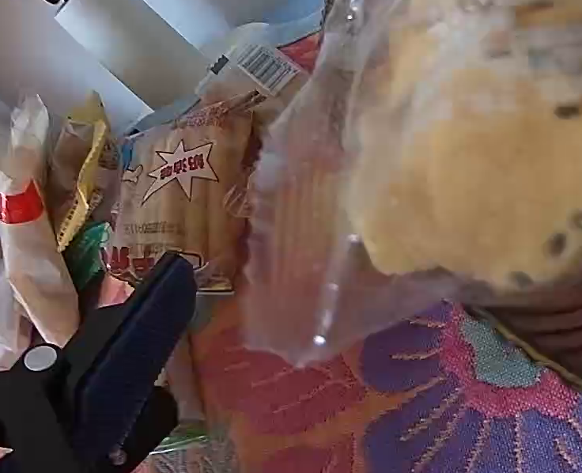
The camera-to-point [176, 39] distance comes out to 28.0 centimetres.
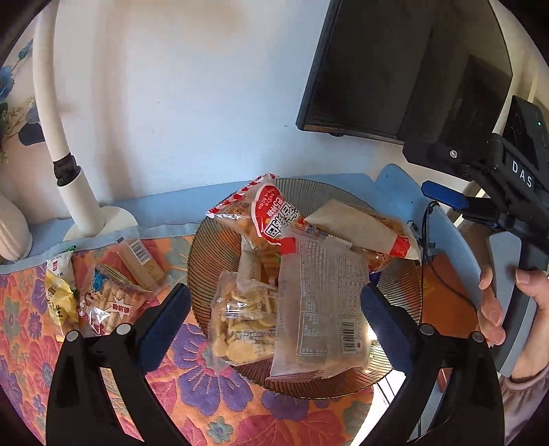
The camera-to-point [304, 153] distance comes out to 39.1 centimetres.
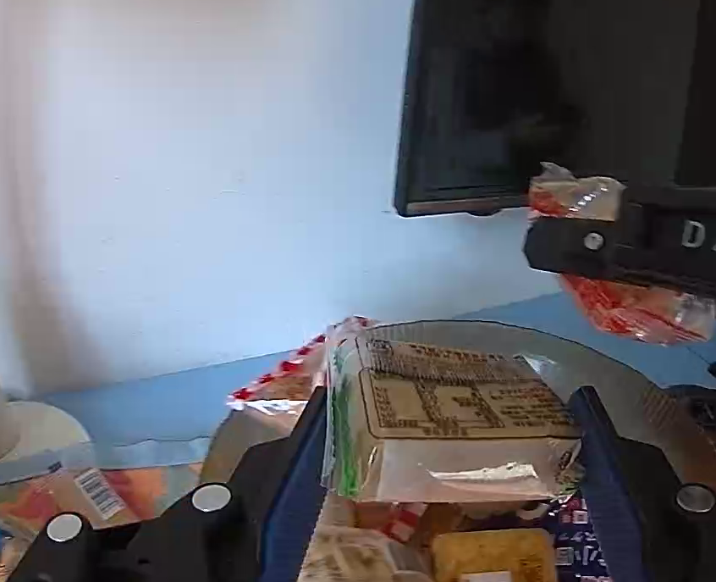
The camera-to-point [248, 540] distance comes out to 7.4 centimetres.
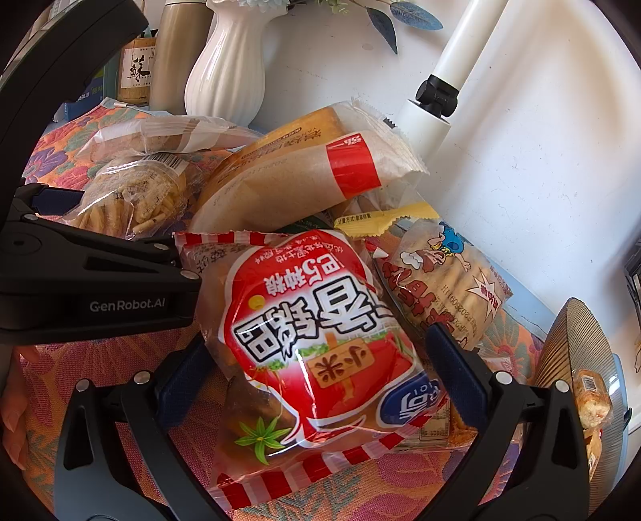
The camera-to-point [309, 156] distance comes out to 9.6 centimetres.
